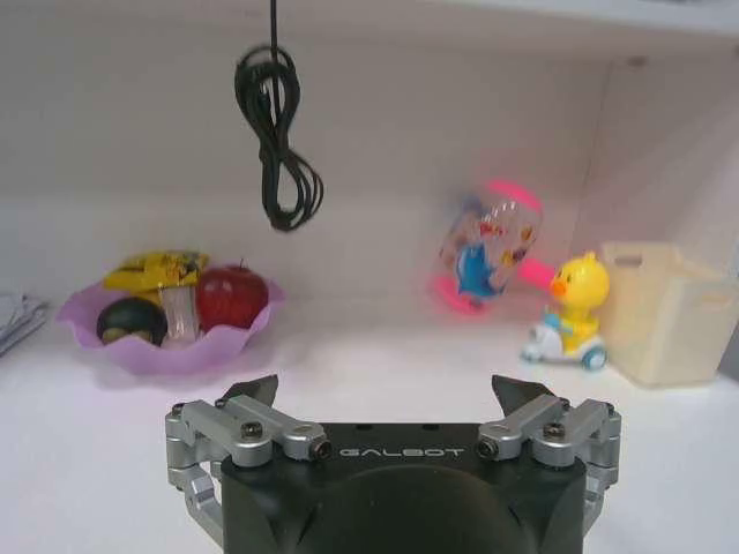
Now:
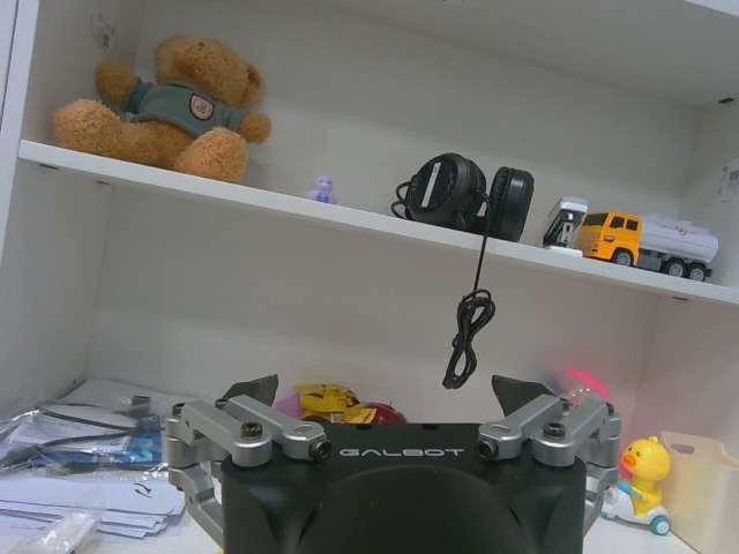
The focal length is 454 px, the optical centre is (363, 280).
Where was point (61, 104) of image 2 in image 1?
out of view
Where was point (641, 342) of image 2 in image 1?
[585, 133]
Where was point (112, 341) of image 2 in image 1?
out of view
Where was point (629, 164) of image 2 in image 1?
out of view
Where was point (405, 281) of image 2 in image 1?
hidden
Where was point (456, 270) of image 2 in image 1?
[317, 60]
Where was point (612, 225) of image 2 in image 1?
out of view
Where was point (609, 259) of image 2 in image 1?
out of view
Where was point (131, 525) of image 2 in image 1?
out of view
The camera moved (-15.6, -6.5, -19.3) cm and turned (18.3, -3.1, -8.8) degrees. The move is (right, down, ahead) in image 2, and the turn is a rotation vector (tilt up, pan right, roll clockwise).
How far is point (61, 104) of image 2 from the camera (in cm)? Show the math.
In image 1: out of view, so can't triangulate
Depth: about 51.1 cm
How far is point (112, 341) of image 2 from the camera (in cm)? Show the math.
In image 1: out of view, so can't triangulate
Depth: about 71.3 cm
